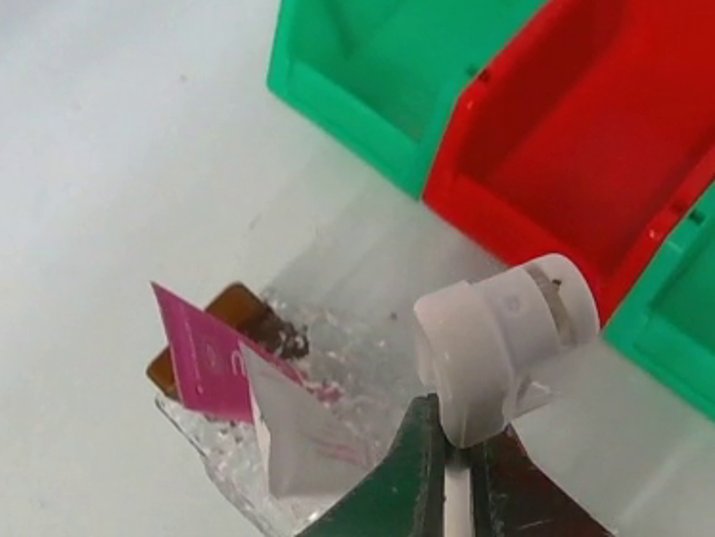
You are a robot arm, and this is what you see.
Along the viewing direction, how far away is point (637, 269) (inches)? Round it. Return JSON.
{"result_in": 13}
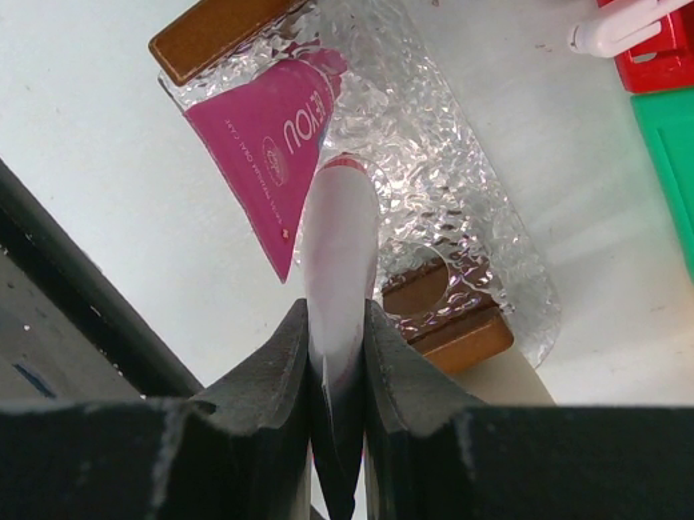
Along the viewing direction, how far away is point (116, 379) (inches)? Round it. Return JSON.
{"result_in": 14}
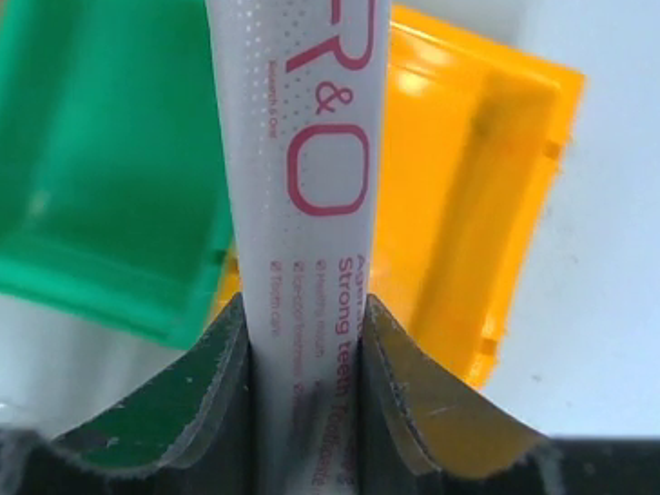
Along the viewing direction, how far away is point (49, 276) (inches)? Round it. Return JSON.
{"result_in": 13}
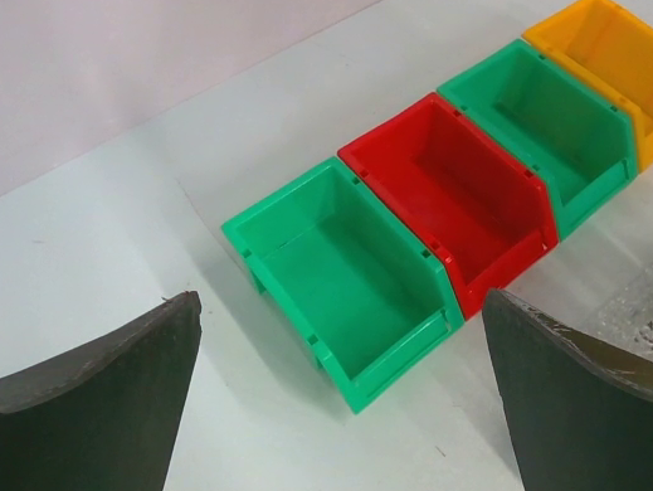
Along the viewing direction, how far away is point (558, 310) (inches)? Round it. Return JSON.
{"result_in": 17}
